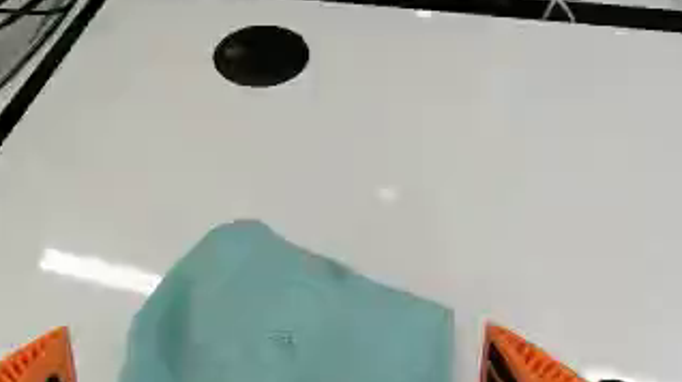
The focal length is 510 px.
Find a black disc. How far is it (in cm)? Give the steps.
Pixel: (258, 56)
Endpoints: (213, 56), (307, 56)
Span in the image = 307 - 213 = 94 px
True span: about 8.6 cm
Depth = focal length * true span / span in the image = 510 * 8.6 / 94 = 46.7 cm
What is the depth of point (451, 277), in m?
0.330
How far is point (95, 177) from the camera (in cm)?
38.7
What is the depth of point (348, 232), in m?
0.354
